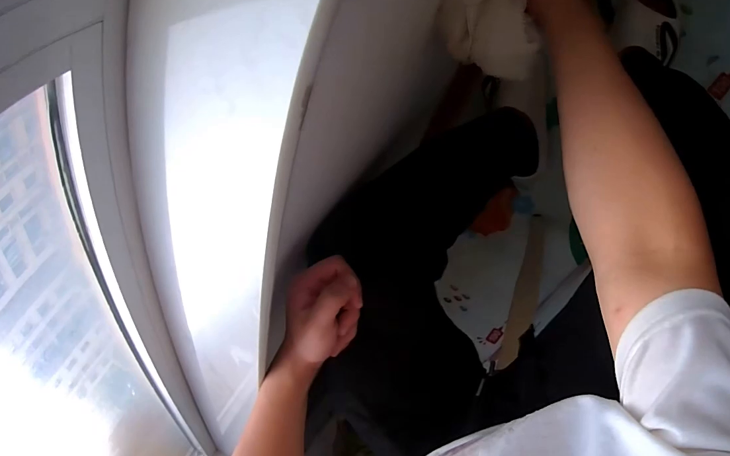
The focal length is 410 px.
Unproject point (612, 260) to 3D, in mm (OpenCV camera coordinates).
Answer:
(154, 18, 220)

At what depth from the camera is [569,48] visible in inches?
10.17

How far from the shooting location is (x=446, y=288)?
1.041 meters

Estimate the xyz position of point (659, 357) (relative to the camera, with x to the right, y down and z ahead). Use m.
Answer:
(0.146, 0.065, 0.157)

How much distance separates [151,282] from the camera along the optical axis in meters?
0.347

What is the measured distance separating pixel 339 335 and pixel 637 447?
26.5cm

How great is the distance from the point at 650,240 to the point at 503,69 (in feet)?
0.681

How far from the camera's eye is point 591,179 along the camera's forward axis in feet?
0.786

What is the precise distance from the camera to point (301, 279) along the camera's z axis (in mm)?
360

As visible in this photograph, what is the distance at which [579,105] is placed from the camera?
0.250 metres

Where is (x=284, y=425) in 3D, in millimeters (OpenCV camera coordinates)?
(-84, 179, 343)

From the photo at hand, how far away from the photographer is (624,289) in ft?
0.665

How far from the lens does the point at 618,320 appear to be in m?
0.198

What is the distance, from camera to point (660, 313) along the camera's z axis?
16.6 cm
